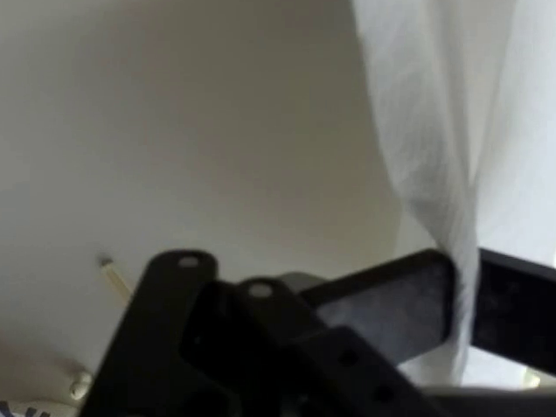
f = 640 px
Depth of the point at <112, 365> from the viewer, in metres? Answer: Roughly 0.099 metres from the viewpoint.
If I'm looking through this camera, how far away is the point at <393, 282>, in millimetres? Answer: 125 millimetres, roughly.
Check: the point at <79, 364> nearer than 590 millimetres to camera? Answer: yes
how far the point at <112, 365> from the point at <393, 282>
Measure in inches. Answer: They're about 2.2 inches apart.
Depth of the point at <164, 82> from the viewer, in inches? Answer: Estimated at 10.5 inches.
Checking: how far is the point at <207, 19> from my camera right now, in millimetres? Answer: It's roughly 247 millimetres from the lens.
